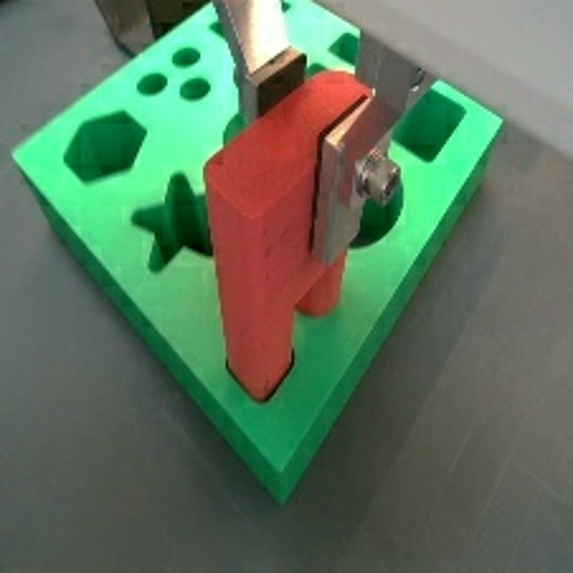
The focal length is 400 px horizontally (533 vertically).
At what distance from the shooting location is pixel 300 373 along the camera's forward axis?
7.23 inches

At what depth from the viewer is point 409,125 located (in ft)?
0.95

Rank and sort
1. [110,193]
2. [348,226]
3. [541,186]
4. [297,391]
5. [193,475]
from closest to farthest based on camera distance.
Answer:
[348,226] < [297,391] < [193,475] < [110,193] < [541,186]

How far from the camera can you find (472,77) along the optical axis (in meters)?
0.06

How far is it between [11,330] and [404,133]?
28.7 centimetres

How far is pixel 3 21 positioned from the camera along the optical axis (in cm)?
41.2

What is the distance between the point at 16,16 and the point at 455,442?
1.688ft

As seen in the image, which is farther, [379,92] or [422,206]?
[422,206]

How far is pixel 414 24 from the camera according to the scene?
0.214ft

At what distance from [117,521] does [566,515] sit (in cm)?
23.1

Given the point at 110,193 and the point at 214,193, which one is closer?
the point at 214,193

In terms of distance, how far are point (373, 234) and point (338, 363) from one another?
10.9 centimetres

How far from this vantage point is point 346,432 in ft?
0.73

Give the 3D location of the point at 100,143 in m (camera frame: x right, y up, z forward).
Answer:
(-0.133, 0.077, 0.279)

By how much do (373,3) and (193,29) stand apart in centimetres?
28.2

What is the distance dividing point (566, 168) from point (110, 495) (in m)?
0.36

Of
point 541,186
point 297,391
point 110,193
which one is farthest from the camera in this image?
point 541,186

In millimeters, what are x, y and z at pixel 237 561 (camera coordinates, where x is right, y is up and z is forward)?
(-25, -102, 195)

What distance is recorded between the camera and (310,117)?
0.12 m

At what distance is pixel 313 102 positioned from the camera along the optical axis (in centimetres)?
12.7

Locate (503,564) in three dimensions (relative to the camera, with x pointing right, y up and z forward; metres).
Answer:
(0.106, -0.102, 0.195)

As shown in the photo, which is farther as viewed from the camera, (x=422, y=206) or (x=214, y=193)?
(x=422, y=206)

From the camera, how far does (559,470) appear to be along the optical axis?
0.701ft
